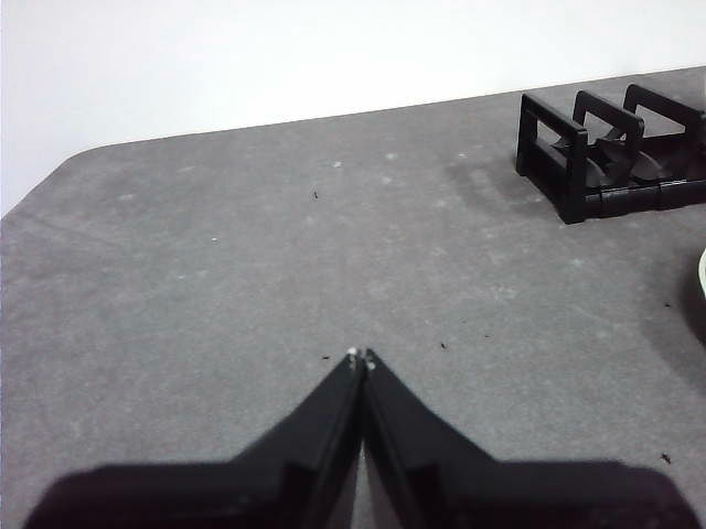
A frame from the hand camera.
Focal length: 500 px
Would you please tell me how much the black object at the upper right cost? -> I'm sorry, but its price can't be told from the photo.
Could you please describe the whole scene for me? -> A dark gripper reaches in from the bottom of the view over a mostly empty grey surface with a few small dark specks on it. A black slotted rack stands at the upper right, and the edge of a pale, curved object shows at the right side. Behind the surface is a plain white background.
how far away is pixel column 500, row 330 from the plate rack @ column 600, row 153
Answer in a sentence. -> They're about 262 mm apart.
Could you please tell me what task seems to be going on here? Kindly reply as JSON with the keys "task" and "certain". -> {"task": "unclear; possibly placing something in the black slotted rack, but the gripper does not appear to be holding anything", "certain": false}
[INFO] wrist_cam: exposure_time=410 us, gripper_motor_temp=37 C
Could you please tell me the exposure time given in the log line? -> The exposure time in the log line is 410 us.
